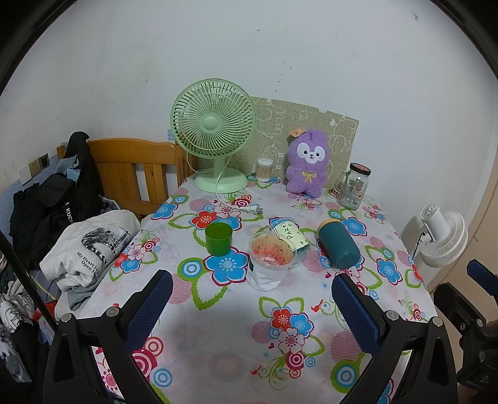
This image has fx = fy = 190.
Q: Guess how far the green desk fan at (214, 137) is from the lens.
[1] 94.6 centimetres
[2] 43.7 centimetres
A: 2
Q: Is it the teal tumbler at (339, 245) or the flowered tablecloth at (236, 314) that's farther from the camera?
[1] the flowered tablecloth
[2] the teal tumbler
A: 2
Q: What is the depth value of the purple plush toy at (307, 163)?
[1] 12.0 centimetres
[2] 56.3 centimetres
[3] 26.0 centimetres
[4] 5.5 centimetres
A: 2
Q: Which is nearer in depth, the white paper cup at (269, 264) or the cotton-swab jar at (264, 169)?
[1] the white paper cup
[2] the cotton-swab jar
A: 1
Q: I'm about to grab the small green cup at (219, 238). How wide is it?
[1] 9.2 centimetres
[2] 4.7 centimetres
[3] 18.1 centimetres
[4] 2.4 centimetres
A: 2
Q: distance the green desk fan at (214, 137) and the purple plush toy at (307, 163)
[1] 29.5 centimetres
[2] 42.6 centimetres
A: 1
